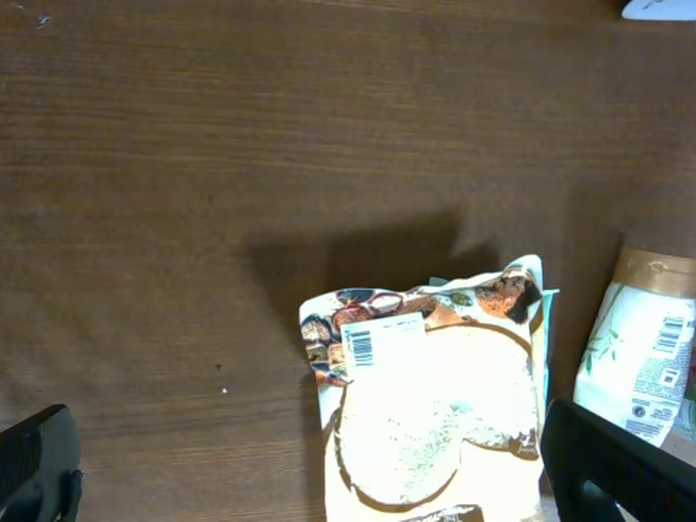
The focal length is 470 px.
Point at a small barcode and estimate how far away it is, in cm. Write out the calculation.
Location: (667, 340)
Edge pixels: (663, 352), (675, 318)
Size in pixels = sqrt((675 - 663)**2 + (352 - 318)**2) = 36 px
Real size ~ 2.4 cm
Depth = focal length * real size / size in pixels = 470 * 2.4 / 36 = 31.3 cm
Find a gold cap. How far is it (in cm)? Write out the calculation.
Location: (654, 273)
Edge pixels: (654, 292), (661, 254)
Size in pixels = sqrt((661 - 654)**2 + (292 - 254)**2) = 39 px
Real size ~ 2.5 cm
Depth = focal length * real size / size in pixels = 470 * 2.5 / 39 = 30.1 cm
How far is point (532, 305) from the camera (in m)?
0.289
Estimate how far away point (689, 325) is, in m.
0.305
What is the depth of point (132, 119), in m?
0.280
